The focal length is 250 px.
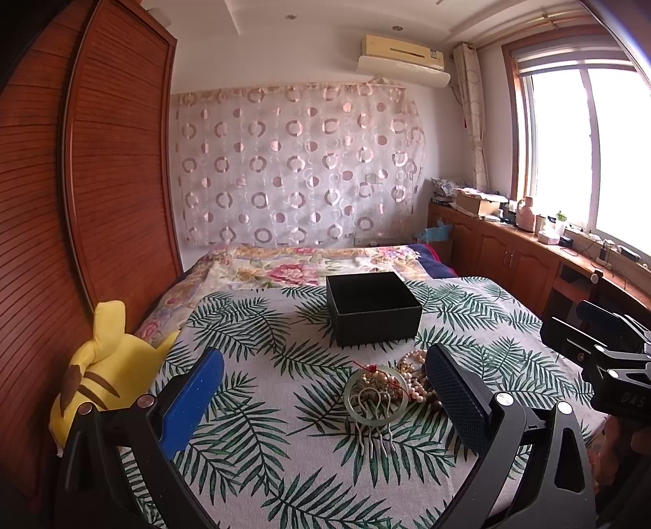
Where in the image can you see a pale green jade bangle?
[376, 397]

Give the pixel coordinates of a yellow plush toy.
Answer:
[100,368]

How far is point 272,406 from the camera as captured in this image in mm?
256

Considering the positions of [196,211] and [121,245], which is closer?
[121,245]

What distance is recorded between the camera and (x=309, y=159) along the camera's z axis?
197.3 cm

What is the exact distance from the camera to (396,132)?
6.290 ft

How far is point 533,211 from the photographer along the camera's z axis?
1211 millimetres

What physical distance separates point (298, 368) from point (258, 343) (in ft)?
0.27

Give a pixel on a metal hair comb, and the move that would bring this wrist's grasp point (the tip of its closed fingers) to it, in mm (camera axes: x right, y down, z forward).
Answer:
(372, 445), offset (48, 135, 76)

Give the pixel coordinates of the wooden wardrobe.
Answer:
[102,171]

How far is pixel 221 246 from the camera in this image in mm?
2177

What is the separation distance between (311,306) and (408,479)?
337mm

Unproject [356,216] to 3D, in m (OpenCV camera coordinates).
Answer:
(0.284, -0.552, 2.225)

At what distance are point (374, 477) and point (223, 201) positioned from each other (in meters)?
2.24

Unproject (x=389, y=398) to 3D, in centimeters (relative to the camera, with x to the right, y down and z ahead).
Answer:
(7.2, 13.6, 25.0)

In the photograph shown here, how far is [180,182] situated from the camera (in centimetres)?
187.9

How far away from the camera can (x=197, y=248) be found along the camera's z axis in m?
2.15

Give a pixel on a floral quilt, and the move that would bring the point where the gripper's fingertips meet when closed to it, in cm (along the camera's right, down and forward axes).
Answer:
(301, 267), offset (-12.8, -8.9, 124.2)

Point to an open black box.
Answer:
(372, 307)

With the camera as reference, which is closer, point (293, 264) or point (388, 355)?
point (388, 355)

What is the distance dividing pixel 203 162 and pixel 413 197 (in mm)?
1946

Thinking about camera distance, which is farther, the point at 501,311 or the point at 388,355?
the point at 501,311

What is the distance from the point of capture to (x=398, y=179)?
2.10 m
